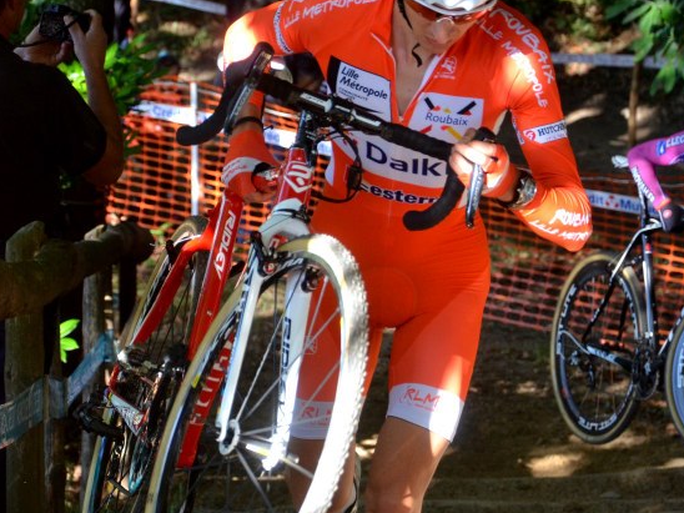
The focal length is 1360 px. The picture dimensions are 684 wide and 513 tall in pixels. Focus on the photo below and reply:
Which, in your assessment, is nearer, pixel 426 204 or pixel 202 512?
pixel 426 204

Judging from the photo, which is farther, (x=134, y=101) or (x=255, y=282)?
(x=134, y=101)

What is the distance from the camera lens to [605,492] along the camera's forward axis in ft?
25.8

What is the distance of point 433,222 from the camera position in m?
3.47

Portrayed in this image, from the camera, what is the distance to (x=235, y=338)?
12.2ft

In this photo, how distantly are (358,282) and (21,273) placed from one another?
1191 millimetres

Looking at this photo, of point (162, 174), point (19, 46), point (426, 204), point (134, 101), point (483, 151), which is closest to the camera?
point (483, 151)

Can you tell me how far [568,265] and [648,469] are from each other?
173 inches

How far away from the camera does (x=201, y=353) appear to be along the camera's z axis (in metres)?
3.80

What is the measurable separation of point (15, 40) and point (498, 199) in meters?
2.68

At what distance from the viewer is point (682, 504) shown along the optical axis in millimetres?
7473

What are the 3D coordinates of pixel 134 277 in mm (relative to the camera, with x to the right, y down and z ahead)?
(-1021, 104, 6680)

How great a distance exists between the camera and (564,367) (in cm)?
818

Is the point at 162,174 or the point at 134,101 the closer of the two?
the point at 134,101

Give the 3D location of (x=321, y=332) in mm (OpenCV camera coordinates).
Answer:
(-61, 225, 4028)

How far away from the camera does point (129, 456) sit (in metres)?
4.66

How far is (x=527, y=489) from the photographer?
790 centimetres

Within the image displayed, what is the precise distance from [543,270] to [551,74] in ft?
26.4

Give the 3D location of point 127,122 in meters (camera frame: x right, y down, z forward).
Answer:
(-1.20, -0.75, 7.61)

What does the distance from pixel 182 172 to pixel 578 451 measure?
4.93 meters

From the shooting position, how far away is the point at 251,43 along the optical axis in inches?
170

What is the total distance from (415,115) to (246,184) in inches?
22.6

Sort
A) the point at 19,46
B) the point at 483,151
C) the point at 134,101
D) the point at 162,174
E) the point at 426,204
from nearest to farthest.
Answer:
1. the point at 483,151
2. the point at 426,204
3. the point at 19,46
4. the point at 134,101
5. the point at 162,174
